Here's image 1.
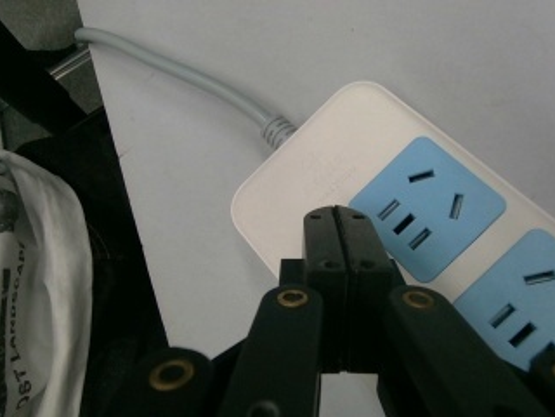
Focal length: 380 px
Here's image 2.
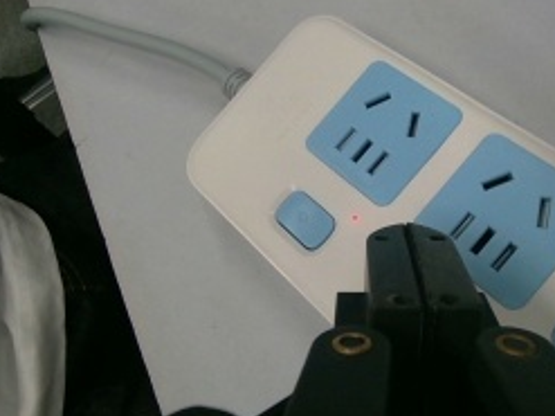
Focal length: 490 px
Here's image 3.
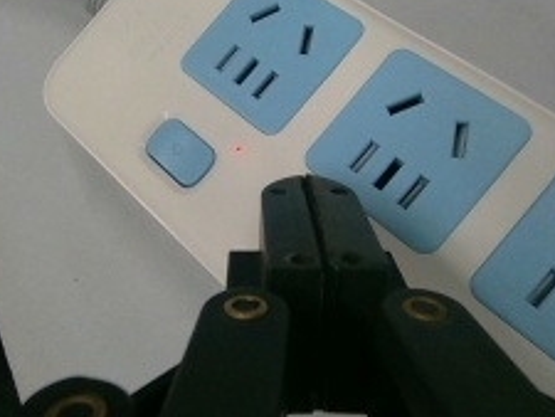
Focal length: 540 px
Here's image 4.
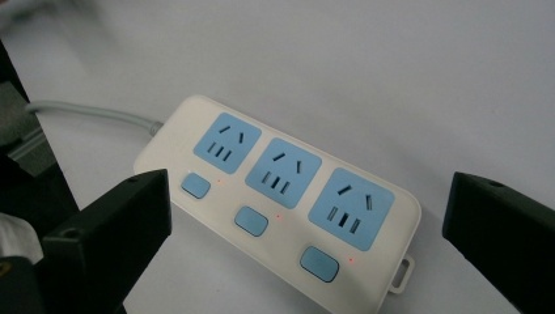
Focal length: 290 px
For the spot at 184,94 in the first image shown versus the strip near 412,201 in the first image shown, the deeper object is the spot at 184,94 in the first image shown.
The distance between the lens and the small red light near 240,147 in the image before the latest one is 0.122 meters.
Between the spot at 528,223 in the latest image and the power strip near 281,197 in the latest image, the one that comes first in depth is the spot at 528,223 in the latest image.
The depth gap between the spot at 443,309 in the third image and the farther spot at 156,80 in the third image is 0.063 meters.
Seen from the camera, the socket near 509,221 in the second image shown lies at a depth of 0.111 meters.
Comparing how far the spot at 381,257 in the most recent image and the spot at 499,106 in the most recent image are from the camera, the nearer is the spot at 381,257 in the most recent image.
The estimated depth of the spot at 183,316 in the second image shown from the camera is 0.182 meters.
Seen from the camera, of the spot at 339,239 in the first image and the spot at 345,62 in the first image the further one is the spot at 345,62 in the first image.
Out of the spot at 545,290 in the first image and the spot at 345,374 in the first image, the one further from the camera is the spot at 345,374 in the first image.
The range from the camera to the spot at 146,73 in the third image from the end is 0.231 meters.
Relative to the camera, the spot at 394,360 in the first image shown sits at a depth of 0.063 meters.
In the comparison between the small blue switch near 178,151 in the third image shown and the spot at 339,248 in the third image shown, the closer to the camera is the spot at 339,248 in the third image shown.
